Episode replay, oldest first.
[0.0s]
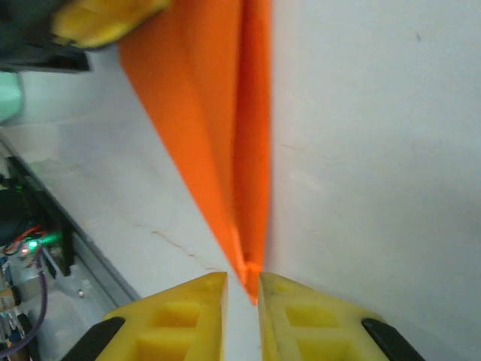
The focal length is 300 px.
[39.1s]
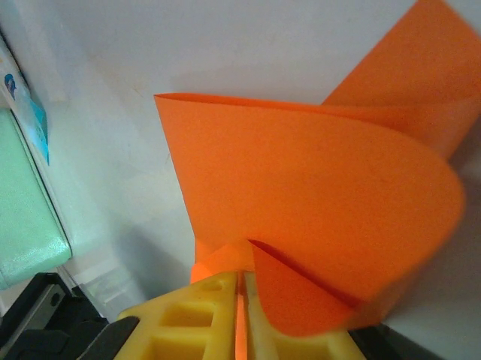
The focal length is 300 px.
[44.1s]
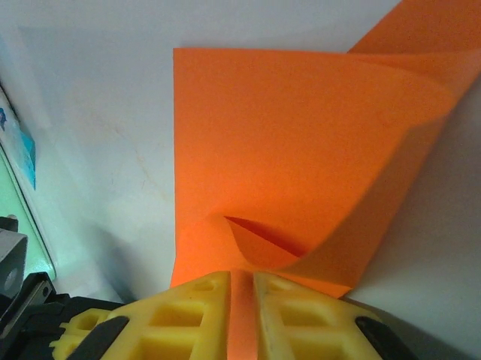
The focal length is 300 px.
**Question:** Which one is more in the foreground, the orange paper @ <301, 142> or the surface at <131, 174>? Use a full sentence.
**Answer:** Between the orange paper @ <301, 142> and the surface at <131, 174>, the lens is nearest to the orange paper @ <301, 142>.

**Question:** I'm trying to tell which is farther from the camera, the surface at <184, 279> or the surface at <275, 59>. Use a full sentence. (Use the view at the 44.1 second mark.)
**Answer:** Comparing the surface at <275, 59> and the surface at <184, 279>, the more distant object is the surface at <184, 279>.

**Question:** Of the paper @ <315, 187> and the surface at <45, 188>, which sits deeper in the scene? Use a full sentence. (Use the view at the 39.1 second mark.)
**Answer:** Checking the paper @ <315, 187> against the surface at <45, 188>, the farther from the camera turns out to be the surface at <45, 188>.

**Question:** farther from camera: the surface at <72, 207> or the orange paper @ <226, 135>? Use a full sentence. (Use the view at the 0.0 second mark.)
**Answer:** Between the surface at <72, 207> and the orange paper @ <226, 135>, the greater distance from the camera belongs to the surface at <72, 207>.

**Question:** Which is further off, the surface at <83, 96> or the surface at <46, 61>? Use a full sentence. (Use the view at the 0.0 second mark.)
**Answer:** Checking the surface at <83, 96> against the surface at <46, 61>, the farther from the camera turns out to be the surface at <83, 96>.

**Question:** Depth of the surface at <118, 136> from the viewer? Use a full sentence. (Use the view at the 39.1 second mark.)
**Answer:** The distance between the lens and the surface at <118, 136> is 13.8 cm.

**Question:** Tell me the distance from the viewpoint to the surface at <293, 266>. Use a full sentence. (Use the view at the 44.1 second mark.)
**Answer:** The camera is separated from the surface at <293, 266> by 7.9 cm.

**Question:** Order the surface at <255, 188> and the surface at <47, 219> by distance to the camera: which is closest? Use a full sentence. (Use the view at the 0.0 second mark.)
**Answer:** For the surface at <255, 188> versus the surface at <47, 219>, closer to the camera is the surface at <255, 188>.

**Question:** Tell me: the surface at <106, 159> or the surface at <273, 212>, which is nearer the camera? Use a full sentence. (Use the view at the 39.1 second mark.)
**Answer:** Comparing the surface at <106, 159> with the surface at <273, 212>, the nearer to the camera is the surface at <273, 212>.

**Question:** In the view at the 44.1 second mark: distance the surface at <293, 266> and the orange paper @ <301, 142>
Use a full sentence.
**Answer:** From the surface at <293, 266> to the orange paper @ <301, 142> it is 3.4 cm.

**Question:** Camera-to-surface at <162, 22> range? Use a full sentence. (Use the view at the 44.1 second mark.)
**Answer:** In camera coordinates, the surface at <162, 22> has a depth of 9.2 cm.

